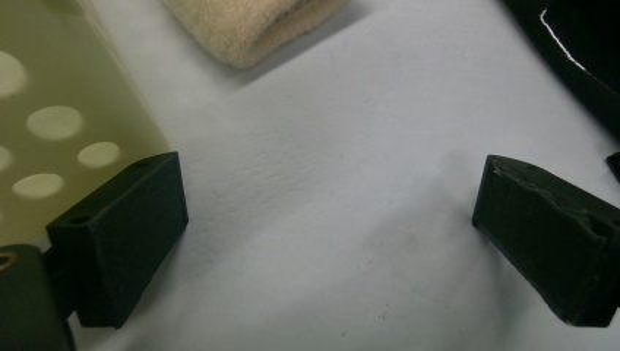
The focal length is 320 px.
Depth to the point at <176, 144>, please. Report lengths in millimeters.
Roughly 108 millimeters
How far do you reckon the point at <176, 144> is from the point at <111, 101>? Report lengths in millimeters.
Roughly 37 millimeters
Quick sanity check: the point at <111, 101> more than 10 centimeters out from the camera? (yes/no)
No
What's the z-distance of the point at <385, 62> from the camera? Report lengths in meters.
Roughly 0.125 meters
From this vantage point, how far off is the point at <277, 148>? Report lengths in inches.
Roughly 4.3 inches
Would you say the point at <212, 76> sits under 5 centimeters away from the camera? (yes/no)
No
